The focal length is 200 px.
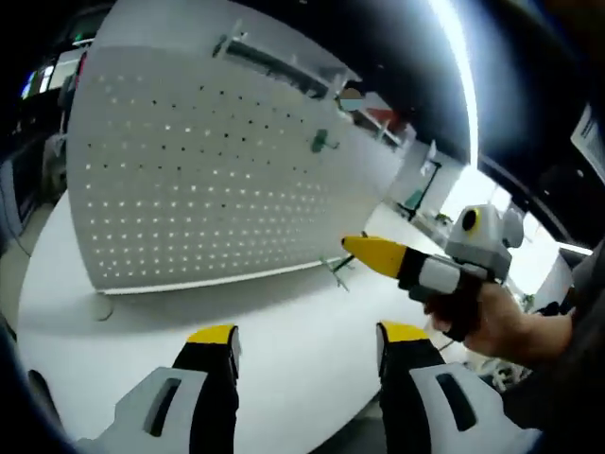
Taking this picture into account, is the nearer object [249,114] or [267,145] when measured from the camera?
[249,114]

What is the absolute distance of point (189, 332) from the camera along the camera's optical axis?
25.9 cm

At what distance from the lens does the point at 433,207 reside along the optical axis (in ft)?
14.541

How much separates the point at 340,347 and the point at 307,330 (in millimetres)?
79

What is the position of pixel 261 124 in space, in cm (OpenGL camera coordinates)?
(-5.9, 14.3, -23.8)

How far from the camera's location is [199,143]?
0.671 ft

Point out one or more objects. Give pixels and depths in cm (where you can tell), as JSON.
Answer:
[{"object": "rail", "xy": [275, 61], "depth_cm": 175.2}, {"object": "white perforated mounting plate", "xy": [207, 180], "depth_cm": 24.2}, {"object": "white table", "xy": [284, 331], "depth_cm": 34.8}, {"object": "green hook", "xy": [338, 269]}]

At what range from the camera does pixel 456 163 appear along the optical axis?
3994mm

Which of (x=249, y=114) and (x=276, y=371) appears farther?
(x=276, y=371)

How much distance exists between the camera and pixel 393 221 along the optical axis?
151.4 centimetres

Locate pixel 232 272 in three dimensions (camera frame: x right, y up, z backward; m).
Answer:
(-0.150, -0.085, -0.386)

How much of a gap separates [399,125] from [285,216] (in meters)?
5.264

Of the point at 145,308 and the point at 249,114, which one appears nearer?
the point at 249,114

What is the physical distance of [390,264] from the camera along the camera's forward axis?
13.8 cm

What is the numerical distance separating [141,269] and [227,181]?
0.677 feet

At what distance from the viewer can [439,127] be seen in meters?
3.292

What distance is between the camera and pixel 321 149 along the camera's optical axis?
1.080ft

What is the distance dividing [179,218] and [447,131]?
5.024 m
